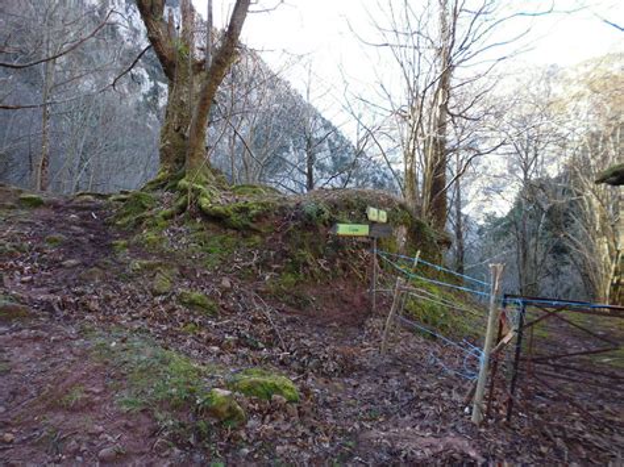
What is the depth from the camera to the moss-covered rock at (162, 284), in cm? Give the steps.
Edges: (161, 270), (161, 295)
Physical size parallel to the image plane ≈ 29.5 cm
Apparent size = 295 − 270 = 25 px
Focal length ≈ 400 px
Distance = focal length × physical size ÷ apparent size = 400 × 29.5 ÷ 25 = 472.0 cm
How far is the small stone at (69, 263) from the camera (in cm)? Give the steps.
Edges: (61, 264), (80, 261)
Physical size parallel to the image plane ≈ 23.3 cm
Apparent size = √((80 − 61)² + (264 − 261)²) = 19 px
Distance = focal length × physical size ÷ apparent size = 400 × 23.3 ÷ 19 = 490.5 cm
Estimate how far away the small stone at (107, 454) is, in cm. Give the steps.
Edges: (97, 456), (120, 451)
Physical size parallel to the image plane ≈ 14.4 cm
Apparent size = √((120 − 97)² + (456 − 451)²) = 24 px
Distance = focal length × physical size ÷ apparent size = 400 × 14.4 ÷ 24 = 240.0 cm
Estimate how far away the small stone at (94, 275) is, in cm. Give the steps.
Edges: (80, 277), (104, 272)
Physical size parallel to the image plane ≈ 29.2 cm
Apparent size = √((104 − 80)² + (277 − 272)²) = 25 px
Distance = focal length × physical size ÷ apparent size = 400 × 29.2 ÷ 25 = 467.2 cm
